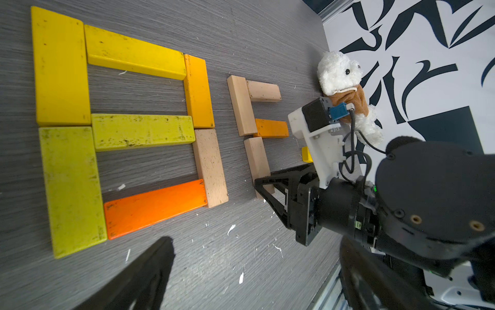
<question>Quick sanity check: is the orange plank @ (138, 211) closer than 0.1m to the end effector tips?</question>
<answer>Nope.</answer>
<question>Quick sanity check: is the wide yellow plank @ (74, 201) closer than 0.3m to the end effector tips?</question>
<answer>Yep.</answer>
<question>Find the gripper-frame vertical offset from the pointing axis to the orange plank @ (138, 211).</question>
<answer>0.029m down.</answer>
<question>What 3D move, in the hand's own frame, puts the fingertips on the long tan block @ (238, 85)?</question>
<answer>0.021m left / 0.049m up / 0.225m forward.</answer>
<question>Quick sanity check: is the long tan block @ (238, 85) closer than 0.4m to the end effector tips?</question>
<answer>Yep.</answer>
